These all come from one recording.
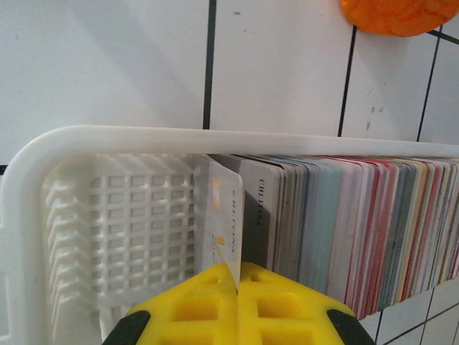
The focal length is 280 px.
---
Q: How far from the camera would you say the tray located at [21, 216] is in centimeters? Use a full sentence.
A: The tray located at [21, 216] has a depth from the camera of 7.7 cm.
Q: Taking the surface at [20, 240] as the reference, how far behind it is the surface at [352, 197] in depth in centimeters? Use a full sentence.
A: Relative to the camera, the surface at [352, 197] is deeper than the surface at [20, 240] by 4.4 cm.
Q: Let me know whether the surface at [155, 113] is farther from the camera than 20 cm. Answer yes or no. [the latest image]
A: no
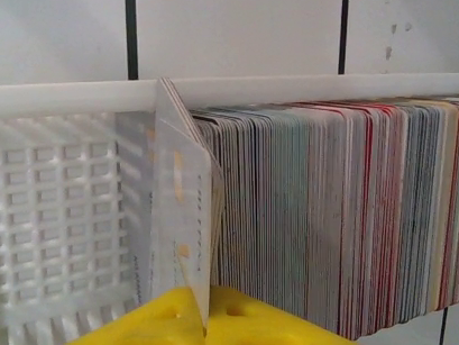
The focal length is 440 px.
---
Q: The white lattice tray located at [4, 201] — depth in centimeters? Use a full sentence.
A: Along the camera's viewing axis, the white lattice tray located at [4, 201] is 14.5 cm out.
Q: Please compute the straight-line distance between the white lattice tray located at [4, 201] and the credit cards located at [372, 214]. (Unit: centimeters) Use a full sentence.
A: The distance separating the white lattice tray located at [4, 201] and the credit cards located at [372, 214] is roughly 12.5 cm.
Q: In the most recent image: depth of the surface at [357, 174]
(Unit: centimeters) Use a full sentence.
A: The z-distance from the camera to the surface at [357, 174] is 14.7 cm.
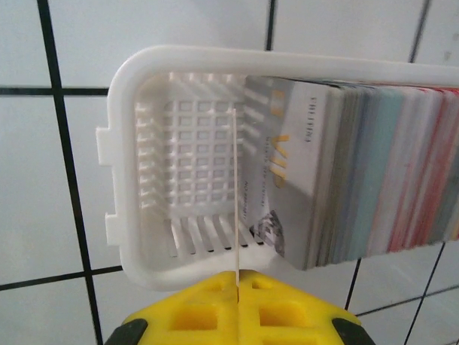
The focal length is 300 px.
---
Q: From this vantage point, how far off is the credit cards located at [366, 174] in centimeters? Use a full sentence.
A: The credit cards located at [366, 174] are at a depth of 12.9 cm.
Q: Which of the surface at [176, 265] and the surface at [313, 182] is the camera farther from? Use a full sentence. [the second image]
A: Between the surface at [176, 265] and the surface at [313, 182], the object deeper in the scene is the surface at [313, 182].
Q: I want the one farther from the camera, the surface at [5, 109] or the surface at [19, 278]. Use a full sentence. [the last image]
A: In terms of distance to the camera, between the surface at [5, 109] and the surface at [19, 278] the larger belongs to the surface at [19, 278].
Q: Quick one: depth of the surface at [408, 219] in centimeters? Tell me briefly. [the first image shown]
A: The surface at [408, 219] sits 15.1 cm from the camera.
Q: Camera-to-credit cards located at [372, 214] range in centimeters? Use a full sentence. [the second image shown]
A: The credit cards located at [372, 214] appear at a camera distance of 15.5 cm.
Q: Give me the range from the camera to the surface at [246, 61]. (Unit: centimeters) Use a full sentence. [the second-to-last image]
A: The camera is separated from the surface at [246, 61] by 18.0 cm.
